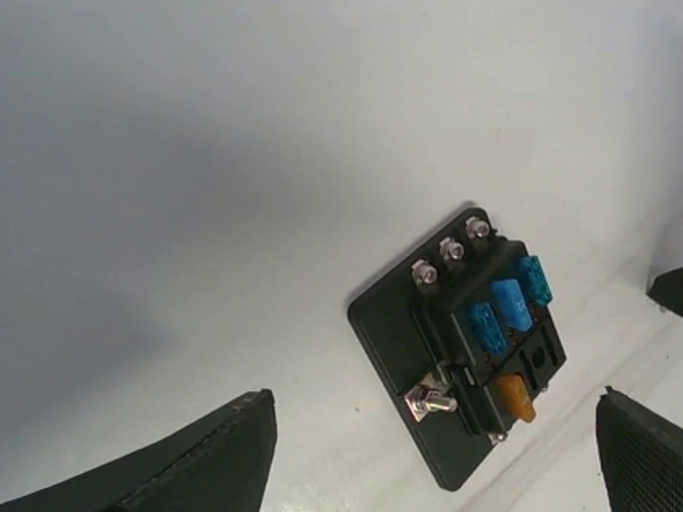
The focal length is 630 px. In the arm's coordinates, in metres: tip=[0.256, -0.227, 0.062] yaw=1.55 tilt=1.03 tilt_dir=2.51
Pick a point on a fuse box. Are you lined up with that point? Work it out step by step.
Fuse box: pixel (467, 361)
Where the gripper would land if lowered straight down: (292, 371)
Offset right in the picture ~ 0.056 m
Offset up in the picture ~ -0.001 m
Picture right, in the arm's axes = (cos(yaw), sin(yaw)) = (cos(1.55), sin(1.55)) = (0.021, 1.000)
Picture up, in the arm's axes = (-sin(yaw), cos(yaw)) = (-1.000, 0.021)
Move = offset right * picture right + offset up * picture up = 0.056 * (0.021, 1.000) + (-0.001) * (-1.000, 0.021) = (0.002, 0.056) m
Target = tip + move = (0.256, -0.227) + (0.002, 0.056) = (0.258, -0.171) m
Length of the move = sqrt(0.002**2 + 0.056**2) = 0.056 m
Lined up (within 0.02 m)? 0.056 >= 0.02, so no
